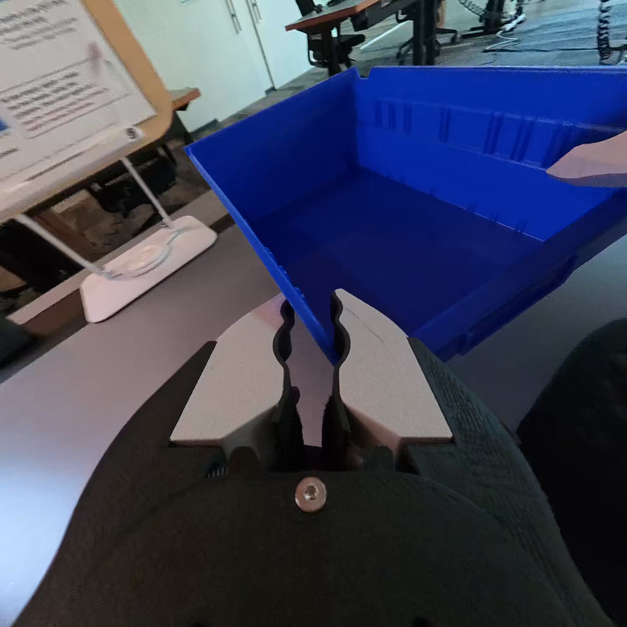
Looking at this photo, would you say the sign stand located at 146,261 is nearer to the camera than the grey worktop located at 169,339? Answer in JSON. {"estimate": false}
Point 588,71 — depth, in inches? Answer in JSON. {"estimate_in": 5.7}
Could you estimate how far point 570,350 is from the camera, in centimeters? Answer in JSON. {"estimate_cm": 19.1}
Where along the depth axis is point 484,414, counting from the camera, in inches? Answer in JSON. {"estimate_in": 2.7}
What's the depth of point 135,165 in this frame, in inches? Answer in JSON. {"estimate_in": 57.8}
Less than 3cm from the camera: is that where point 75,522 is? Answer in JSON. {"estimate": false}
